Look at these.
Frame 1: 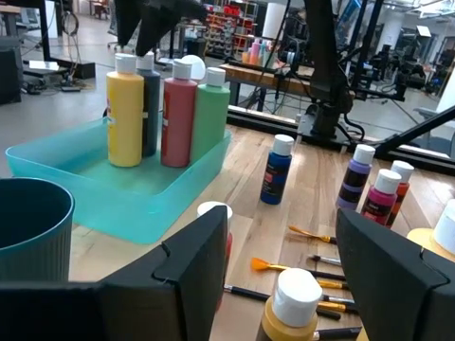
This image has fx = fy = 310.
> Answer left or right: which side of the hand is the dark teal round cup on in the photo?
left
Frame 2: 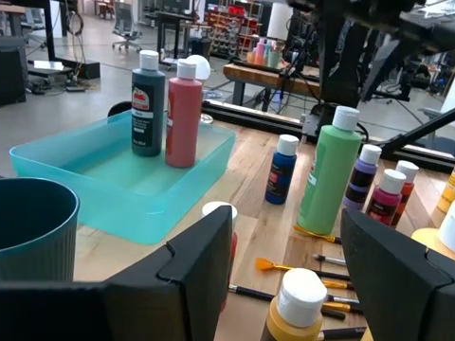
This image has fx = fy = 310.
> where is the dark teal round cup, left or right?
left
